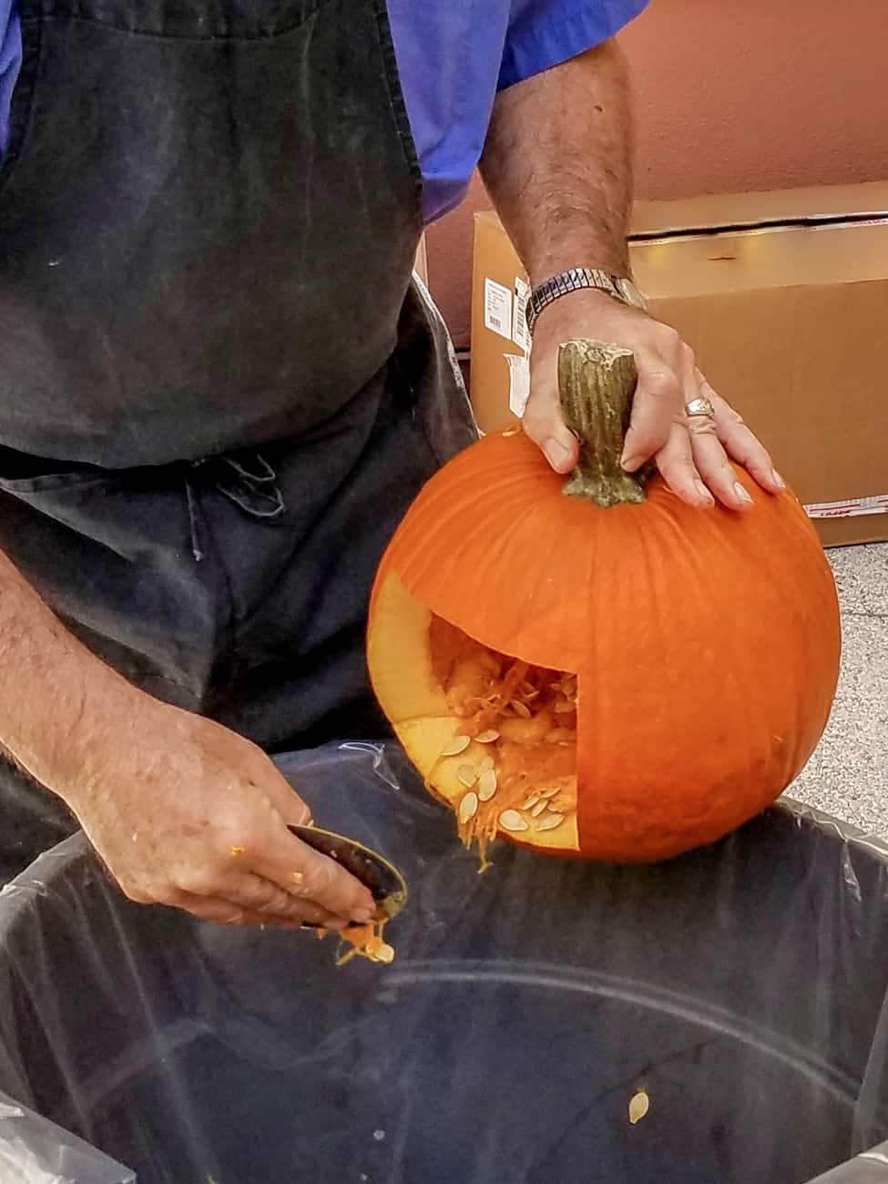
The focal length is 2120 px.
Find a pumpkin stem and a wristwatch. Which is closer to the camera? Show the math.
Pumpkin stem: at (599, 419), depth ≈ 123.5 cm
Wristwatch: at (576, 284), depth ≈ 140.7 cm
Compare the depths: 123.5 < 140.7
Closer to the camera: pumpkin stem
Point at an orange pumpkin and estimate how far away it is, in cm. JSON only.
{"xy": [599, 640], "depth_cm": 121.6}
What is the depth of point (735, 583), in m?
1.229
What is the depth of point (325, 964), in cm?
134.4
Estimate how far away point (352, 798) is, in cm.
133.0
